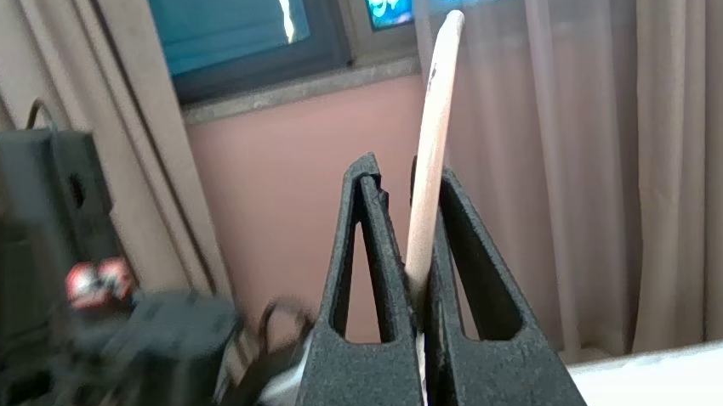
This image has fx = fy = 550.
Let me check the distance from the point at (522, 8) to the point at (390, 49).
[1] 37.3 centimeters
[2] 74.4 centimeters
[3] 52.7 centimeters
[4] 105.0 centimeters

1

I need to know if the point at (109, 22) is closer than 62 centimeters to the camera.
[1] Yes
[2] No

2

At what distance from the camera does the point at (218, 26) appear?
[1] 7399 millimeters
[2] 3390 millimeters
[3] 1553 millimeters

3

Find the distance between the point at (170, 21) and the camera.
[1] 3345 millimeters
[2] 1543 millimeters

2

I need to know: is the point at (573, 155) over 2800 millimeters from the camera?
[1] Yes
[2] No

2

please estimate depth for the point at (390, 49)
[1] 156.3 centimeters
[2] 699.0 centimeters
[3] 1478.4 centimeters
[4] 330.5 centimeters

1

